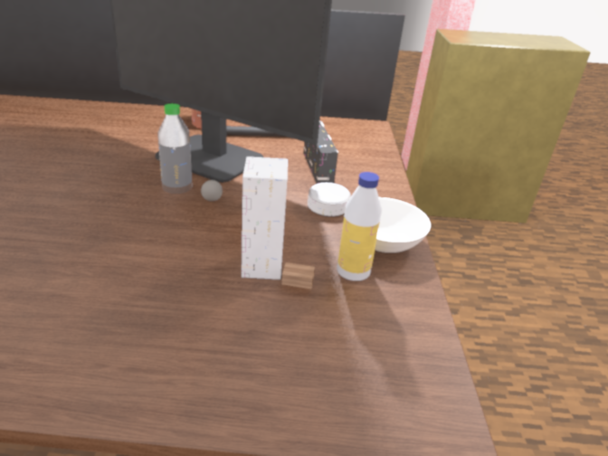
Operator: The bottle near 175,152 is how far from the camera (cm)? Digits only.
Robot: 97.9
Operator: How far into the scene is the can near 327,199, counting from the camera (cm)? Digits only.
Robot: 98.6
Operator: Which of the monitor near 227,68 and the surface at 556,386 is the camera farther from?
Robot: surface at 556,386
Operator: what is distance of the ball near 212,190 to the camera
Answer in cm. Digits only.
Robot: 98.7
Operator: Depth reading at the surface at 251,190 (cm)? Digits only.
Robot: 72.8
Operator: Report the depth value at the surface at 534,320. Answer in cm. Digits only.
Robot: 188.4
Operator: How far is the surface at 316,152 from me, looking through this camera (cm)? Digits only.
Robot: 110.1
